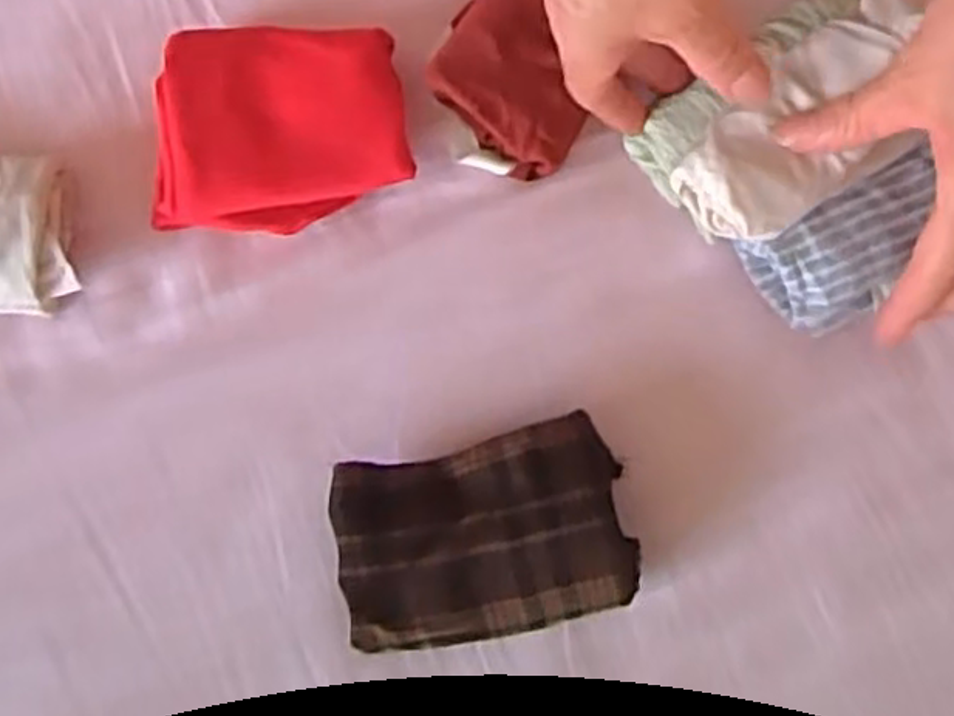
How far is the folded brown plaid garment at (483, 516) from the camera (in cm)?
38.3
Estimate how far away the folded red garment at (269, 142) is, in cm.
42.0
